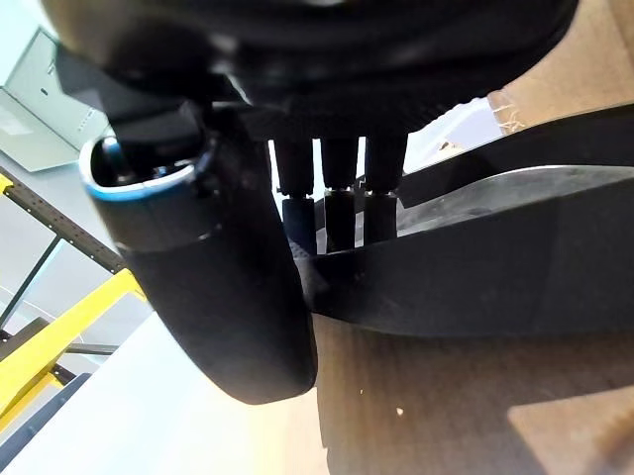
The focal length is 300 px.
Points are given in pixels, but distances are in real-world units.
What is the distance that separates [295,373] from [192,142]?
0.07 m

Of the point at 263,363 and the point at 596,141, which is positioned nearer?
the point at 263,363

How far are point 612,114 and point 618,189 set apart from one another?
0.563 feet

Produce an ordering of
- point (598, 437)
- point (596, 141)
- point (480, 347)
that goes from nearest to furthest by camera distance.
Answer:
point (598, 437) → point (480, 347) → point (596, 141)

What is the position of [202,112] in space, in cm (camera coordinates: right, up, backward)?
(-2.0, 2.4, -5.3)

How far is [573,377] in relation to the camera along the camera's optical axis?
73 millimetres

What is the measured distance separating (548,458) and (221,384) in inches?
3.13

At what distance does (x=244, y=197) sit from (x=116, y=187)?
22 mm

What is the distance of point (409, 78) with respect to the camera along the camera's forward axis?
0.159 ft

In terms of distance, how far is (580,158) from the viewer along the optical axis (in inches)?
7.33

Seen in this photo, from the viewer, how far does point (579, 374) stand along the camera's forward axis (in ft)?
0.24

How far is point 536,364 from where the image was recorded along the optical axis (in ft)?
0.27

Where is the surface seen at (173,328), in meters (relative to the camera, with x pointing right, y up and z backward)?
(-0.032, -0.018, -0.068)

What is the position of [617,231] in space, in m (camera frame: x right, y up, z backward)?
(0.051, 0.003, -0.050)

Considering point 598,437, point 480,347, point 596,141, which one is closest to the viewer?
point 598,437

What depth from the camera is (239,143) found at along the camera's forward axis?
59mm

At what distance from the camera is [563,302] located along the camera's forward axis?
0.06 metres

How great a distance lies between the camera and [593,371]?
0.07 meters

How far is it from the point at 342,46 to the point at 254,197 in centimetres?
3.1

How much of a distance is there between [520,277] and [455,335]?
0.02 metres

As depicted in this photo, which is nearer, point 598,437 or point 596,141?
point 598,437

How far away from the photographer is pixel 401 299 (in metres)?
0.07
